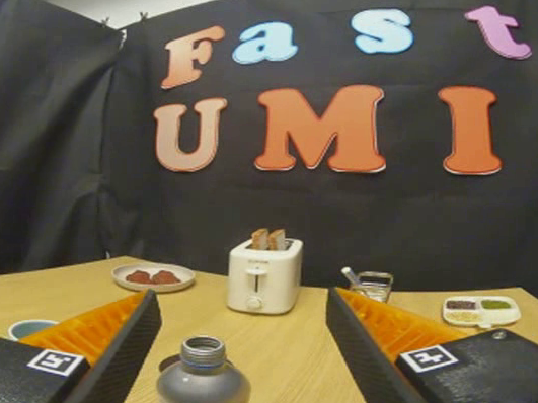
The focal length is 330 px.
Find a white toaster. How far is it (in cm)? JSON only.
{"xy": [264, 275], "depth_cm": 57.7}
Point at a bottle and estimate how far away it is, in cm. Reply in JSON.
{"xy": [203, 394], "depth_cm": 16.2}
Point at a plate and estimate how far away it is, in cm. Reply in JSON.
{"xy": [153, 276], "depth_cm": 80.4}
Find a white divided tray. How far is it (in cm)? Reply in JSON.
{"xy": [480, 311], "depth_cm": 45.5}
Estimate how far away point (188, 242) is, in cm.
104.9
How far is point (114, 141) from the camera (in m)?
1.181
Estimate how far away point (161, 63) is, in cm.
112.5
